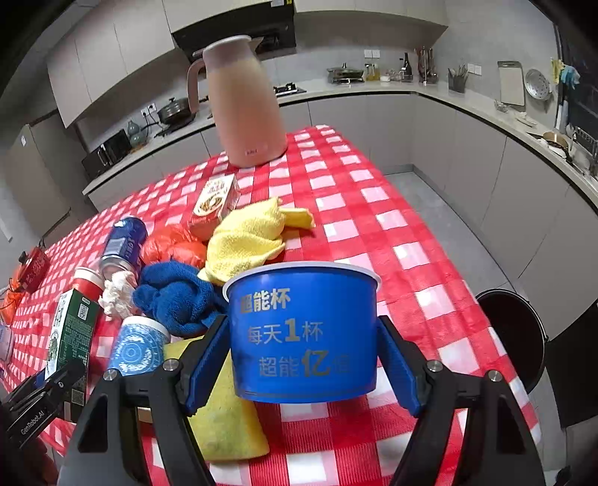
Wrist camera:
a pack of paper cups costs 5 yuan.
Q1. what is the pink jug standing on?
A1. it's standing on the table with the checkered cloth.

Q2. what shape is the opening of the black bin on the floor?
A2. the bin's opening is round.

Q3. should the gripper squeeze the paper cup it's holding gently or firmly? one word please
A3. gently

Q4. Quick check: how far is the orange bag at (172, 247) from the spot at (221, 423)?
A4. 180 mm

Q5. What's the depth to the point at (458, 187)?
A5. 1277 mm

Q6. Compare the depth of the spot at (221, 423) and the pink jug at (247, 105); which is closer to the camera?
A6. the spot at (221, 423)

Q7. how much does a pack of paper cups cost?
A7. a pack of paper cups costs 5 yuan.

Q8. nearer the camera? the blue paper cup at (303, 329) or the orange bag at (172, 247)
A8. the blue paper cup

